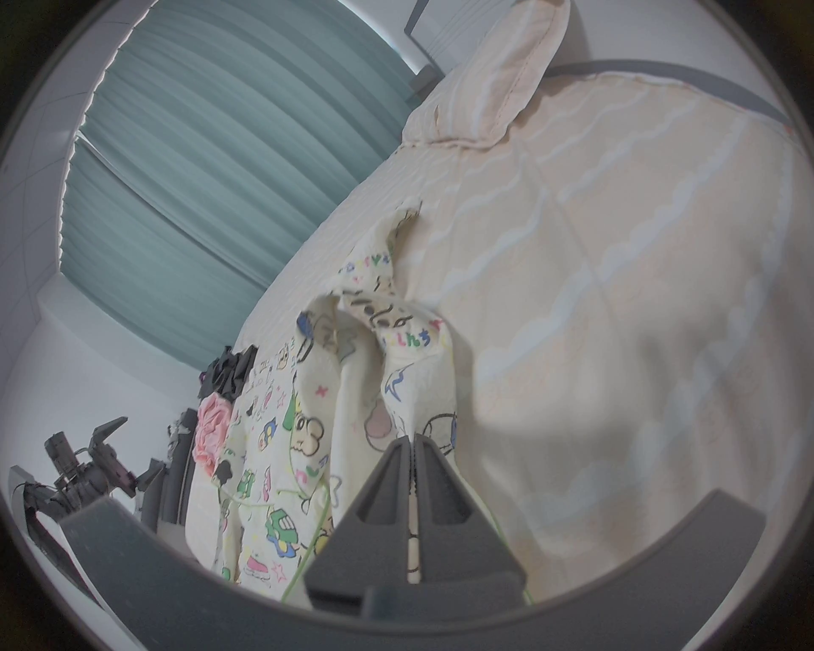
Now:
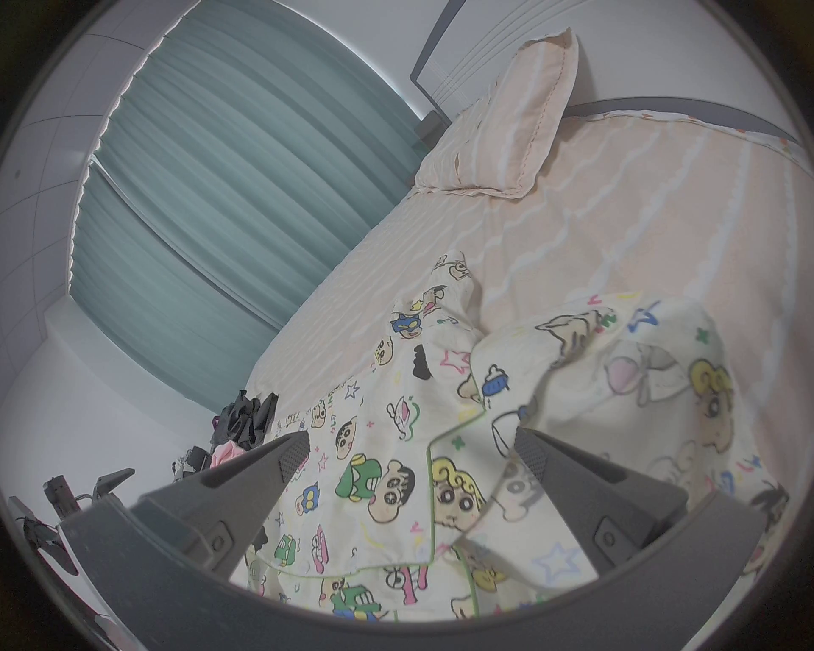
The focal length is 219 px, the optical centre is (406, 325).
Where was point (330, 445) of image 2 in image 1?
[289, 383]
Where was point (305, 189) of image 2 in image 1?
[293, 144]
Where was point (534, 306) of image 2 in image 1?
[469, 245]
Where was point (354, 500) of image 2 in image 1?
[294, 433]
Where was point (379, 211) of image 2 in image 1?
[368, 167]
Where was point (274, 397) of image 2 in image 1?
[253, 349]
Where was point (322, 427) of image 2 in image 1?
[284, 368]
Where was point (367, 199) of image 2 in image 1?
[357, 155]
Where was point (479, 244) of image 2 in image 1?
[439, 191]
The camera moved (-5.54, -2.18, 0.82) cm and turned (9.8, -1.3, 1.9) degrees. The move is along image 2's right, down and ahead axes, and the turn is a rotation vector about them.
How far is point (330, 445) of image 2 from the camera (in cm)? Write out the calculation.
In image 1: (289, 383)
Lens distortion: too large to triangulate
Estimated depth: about 24.8 cm
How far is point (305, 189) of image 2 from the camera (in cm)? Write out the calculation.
In image 1: (293, 144)
Lens distortion: too large to triangulate
Estimated depth: about 114.2 cm
